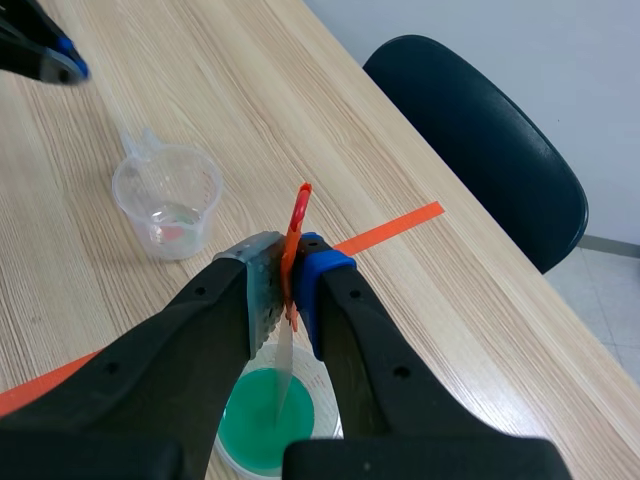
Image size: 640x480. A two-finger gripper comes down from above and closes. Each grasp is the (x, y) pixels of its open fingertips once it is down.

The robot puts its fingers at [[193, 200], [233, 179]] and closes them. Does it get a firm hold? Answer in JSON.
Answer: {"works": true}

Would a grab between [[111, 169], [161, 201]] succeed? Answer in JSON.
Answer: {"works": true}

